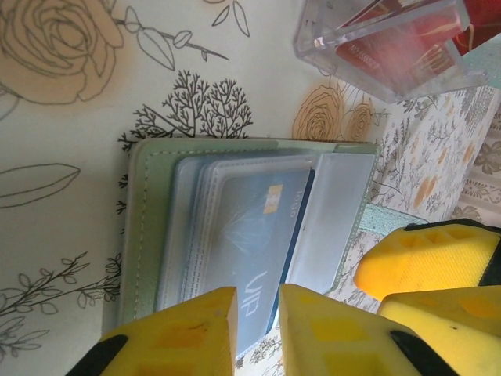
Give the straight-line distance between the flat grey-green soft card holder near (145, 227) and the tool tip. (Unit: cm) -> 4.1 cm
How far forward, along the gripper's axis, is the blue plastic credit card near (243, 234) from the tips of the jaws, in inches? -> 0.7 in
